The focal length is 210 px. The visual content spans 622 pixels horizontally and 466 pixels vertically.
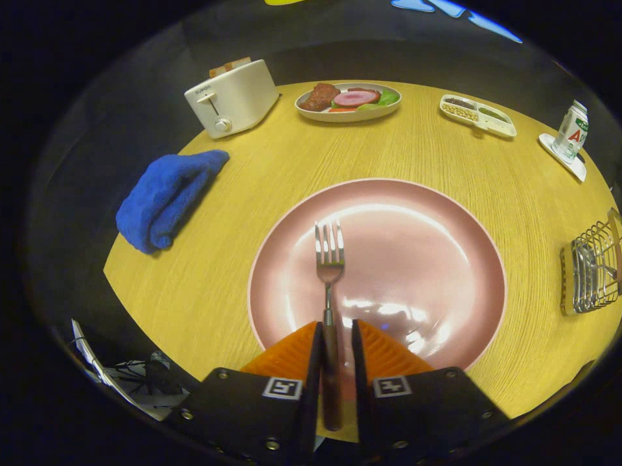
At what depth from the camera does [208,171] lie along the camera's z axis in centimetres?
26.8

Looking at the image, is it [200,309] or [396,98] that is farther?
[396,98]

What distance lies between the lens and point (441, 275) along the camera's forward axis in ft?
0.469

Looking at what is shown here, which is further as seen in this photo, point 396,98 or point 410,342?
point 396,98

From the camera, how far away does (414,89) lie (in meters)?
0.364

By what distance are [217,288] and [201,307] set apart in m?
0.032

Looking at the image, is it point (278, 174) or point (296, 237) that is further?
point (278, 174)

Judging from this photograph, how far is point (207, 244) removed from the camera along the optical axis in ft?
0.778

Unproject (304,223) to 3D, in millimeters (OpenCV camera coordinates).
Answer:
(-6, -10, 190)

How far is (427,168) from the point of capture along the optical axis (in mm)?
217

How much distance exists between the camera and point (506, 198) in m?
0.165

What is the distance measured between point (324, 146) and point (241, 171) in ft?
0.422

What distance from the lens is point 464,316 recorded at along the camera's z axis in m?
0.118

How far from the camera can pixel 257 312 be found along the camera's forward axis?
5.94 inches

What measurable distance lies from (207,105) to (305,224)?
1.076ft

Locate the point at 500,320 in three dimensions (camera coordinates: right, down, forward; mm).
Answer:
(126, 68, 88)

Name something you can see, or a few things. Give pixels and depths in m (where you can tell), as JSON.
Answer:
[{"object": "white toaster", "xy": [233, 96], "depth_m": 0.279}, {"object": "wire cutlery holder", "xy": [593, 272]}, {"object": "metal fork", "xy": [330, 259], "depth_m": 0.176}, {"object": "coaster", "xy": [553, 151]}, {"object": "big pink plate", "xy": [437, 259], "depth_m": 0.150}, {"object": "divided snack tray", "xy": [477, 115], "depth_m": 0.243}]
